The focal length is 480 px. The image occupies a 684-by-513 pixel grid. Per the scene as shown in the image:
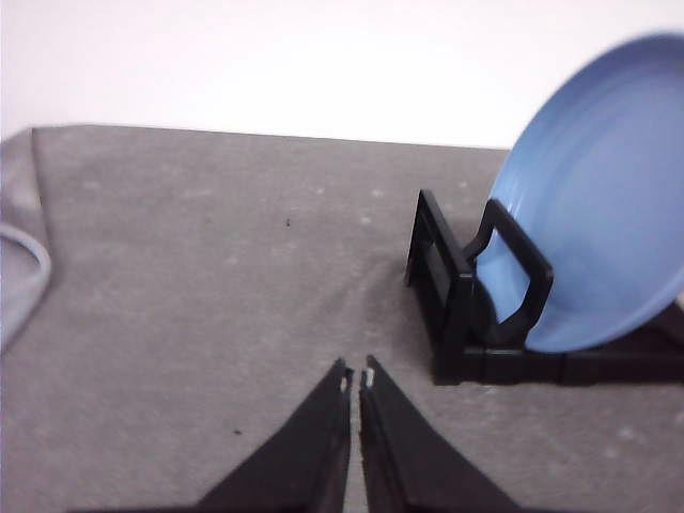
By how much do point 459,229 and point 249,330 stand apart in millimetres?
243

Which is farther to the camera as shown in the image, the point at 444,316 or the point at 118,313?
the point at 118,313

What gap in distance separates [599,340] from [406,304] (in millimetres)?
143

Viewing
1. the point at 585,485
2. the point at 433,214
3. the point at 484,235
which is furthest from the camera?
the point at 484,235

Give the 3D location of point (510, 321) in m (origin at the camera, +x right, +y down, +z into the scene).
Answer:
(0.093, 0.039, 0.293)

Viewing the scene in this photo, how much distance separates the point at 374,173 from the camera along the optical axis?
59.5cm

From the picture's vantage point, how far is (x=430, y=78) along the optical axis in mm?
668

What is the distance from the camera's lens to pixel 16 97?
653 millimetres

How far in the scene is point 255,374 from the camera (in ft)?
0.945

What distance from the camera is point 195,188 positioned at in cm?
51.5

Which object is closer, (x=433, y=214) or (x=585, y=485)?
(x=585, y=485)

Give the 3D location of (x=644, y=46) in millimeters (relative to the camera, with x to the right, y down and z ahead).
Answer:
(168, -122, 283)

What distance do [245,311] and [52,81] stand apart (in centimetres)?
52.2

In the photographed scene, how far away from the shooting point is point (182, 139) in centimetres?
65.3

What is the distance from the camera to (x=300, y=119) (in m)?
0.687

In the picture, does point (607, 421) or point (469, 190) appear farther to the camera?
point (469, 190)

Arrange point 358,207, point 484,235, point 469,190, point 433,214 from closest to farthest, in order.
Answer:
1. point 433,214
2. point 484,235
3. point 358,207
4. point 469,190

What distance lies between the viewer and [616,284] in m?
0.284

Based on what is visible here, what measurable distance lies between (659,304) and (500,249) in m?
0.138

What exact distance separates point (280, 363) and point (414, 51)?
50.4 centimetres

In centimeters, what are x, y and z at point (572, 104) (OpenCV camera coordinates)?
(15.3, -10.7, 34.6)

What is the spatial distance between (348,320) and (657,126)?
224 millimetres

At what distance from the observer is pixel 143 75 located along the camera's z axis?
0.649 m
